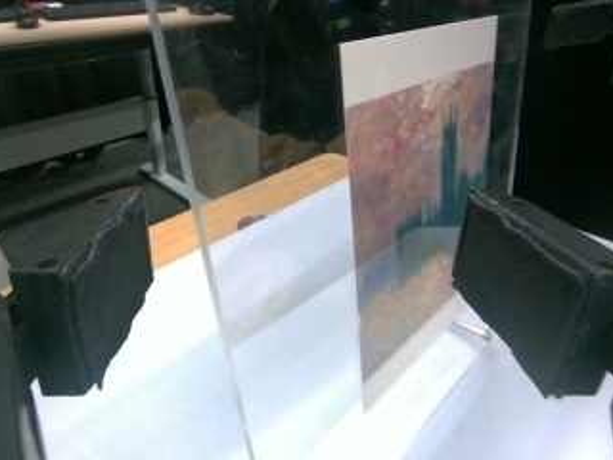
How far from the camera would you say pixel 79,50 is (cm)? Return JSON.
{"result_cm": 97}
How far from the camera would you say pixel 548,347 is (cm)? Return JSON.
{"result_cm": 8}
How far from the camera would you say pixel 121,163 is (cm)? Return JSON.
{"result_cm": 215}
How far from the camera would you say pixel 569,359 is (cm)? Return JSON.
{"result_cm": 8}
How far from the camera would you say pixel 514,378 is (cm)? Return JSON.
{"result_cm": 32}
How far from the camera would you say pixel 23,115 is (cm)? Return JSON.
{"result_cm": 166}
